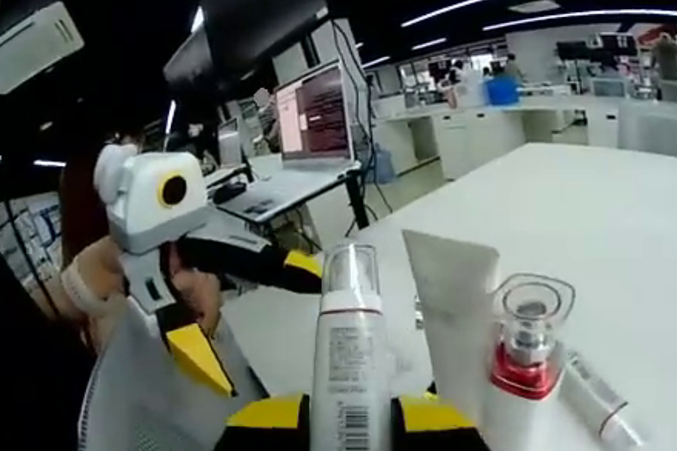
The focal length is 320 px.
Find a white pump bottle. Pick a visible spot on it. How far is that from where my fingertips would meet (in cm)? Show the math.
Where the fingertips would meet: at (382, 385), depth ≈ 12.8 cm
White pump bottle: at (351, 385), depth ≈ 10.9 cm
Ahead = object depth - fingertip depth = 10.9 - 12.8 = -1.9 cm
Right of the fingertips ≈ -1.3 cm
Down from the fingertips ≈ -0.8 cm
Distance = √(ahead² + right² + down²) = √((-1.9)² + (-1.3)² + (-0.8)²) = 2.4 cm
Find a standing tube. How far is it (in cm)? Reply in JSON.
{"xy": [454, 316], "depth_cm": 16.7}
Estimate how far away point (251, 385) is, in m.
0.364
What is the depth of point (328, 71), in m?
0.616
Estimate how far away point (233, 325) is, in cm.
49.6
